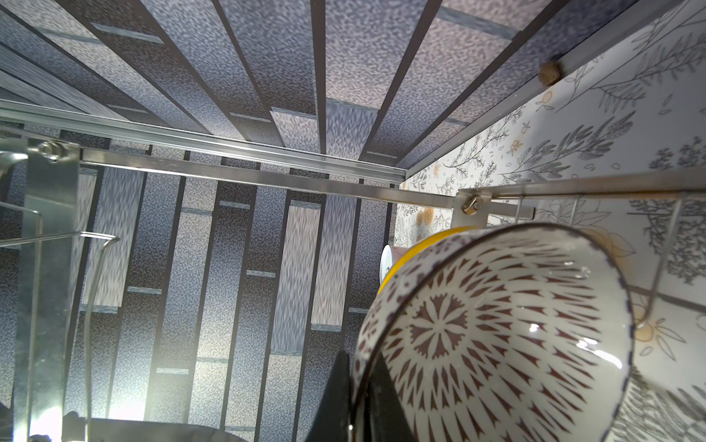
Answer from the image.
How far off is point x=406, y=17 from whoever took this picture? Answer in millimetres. Approximately 212mm.
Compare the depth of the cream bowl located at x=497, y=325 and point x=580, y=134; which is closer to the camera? The cream bowl located at x=497, y=325.
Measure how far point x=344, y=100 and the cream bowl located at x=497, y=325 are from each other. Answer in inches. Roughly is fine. Approximately 13in.
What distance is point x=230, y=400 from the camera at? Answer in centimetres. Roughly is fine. Approximately 61cm.
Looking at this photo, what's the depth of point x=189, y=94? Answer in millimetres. Approximately 408mm.
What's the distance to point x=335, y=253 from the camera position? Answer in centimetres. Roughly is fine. Approximately 65cm.
